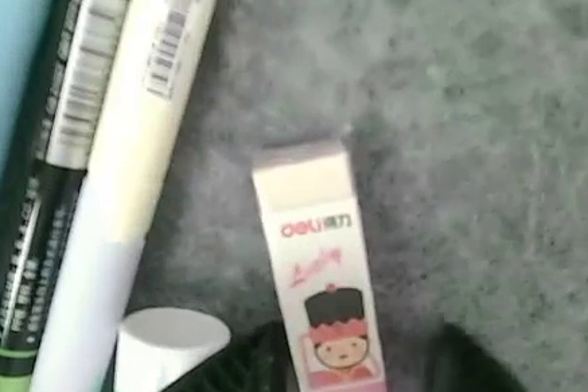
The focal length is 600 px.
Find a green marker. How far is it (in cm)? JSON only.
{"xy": [51, 169], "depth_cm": 10.0}
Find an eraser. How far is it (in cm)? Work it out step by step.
Location: (322, 288)
Edge pixels: (281, 314), (373, 295)
Apparent span = sqrt((373 - 281)**2 + (314 - 295)**2) = 94 px
Actual span ~ 1.7 cm
Distance = focal length * actual span / apparent span = 600 * 1.7 / 94 = 10.9 cm
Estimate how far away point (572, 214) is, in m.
0.115
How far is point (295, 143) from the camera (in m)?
0.108
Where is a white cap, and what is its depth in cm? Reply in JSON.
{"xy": [160, 342], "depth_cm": 10.7}
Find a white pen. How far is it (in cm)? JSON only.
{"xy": [141, 127], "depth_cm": 9.7}
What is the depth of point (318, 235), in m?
0.103
